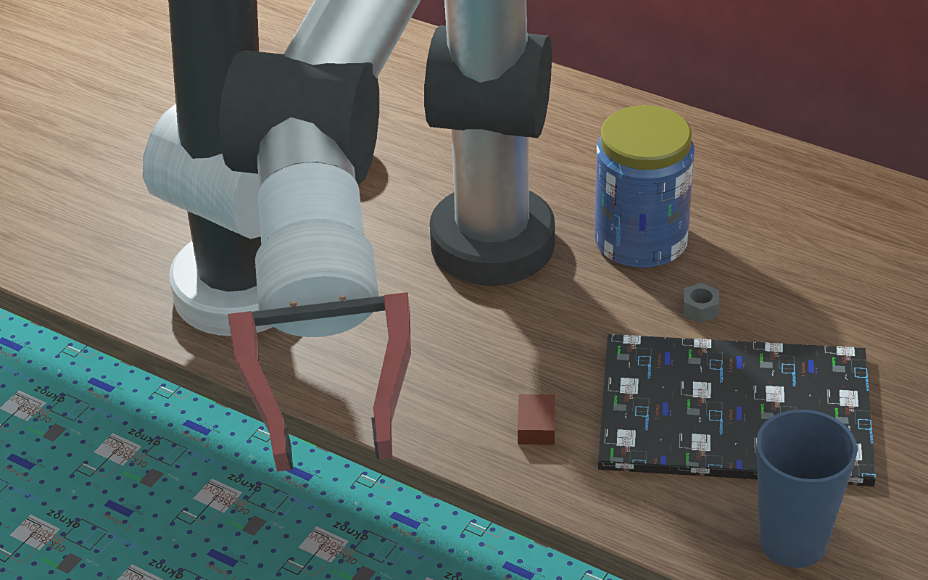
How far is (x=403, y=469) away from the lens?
5.111 ft

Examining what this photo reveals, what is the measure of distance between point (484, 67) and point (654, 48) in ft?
1.625

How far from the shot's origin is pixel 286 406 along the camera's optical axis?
5.266 feet

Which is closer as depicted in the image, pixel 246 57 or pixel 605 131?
pixel 246 57

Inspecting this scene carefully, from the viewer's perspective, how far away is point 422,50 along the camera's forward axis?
2.009m

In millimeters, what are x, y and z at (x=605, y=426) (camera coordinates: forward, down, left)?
(1562, 116, -121)

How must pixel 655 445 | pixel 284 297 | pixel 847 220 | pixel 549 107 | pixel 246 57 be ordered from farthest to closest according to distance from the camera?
1. pixel 549 107
2. pixel 847 220
3. pixel 655 445
4. pixel 246 57
5. pixel 284 297

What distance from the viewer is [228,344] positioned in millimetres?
1667

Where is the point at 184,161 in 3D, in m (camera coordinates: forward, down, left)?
(1.581, -0.111, 0.241)

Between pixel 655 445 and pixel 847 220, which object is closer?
pixel 655 445

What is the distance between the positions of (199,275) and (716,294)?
1.549 ft

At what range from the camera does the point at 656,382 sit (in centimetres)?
160.0

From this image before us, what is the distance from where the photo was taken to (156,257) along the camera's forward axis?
5.776 ft

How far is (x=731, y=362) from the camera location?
1.616m

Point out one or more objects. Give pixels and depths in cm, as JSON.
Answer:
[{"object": "nut", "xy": [703, 308], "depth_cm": 165.9}, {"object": "cup", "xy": [799, 502], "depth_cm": 139.1}]

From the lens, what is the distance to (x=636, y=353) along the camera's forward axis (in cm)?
162.8

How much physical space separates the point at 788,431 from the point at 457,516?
1.307 meters

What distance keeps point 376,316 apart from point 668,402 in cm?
28.7
